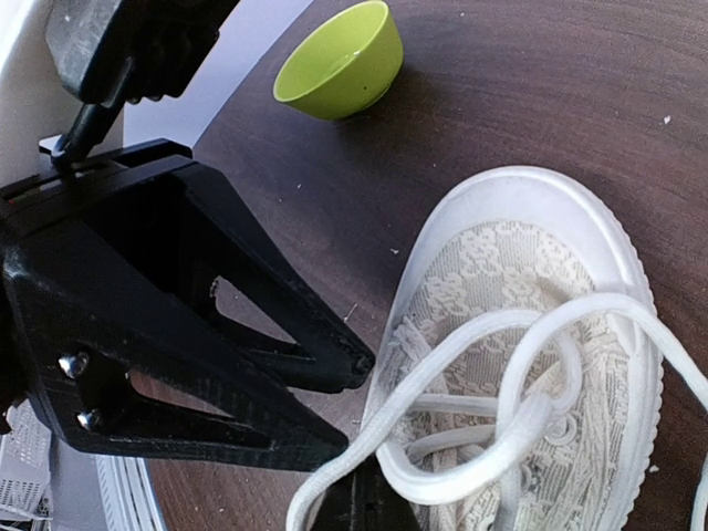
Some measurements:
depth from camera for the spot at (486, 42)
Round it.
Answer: ~22 centimetres
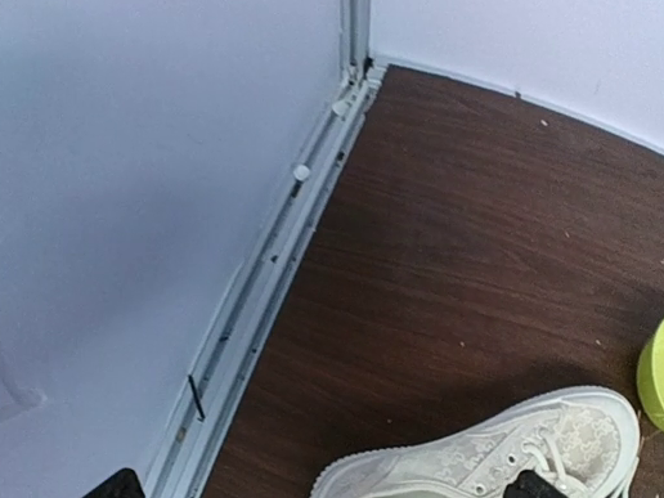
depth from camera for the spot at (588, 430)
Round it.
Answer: ~25 centimetres
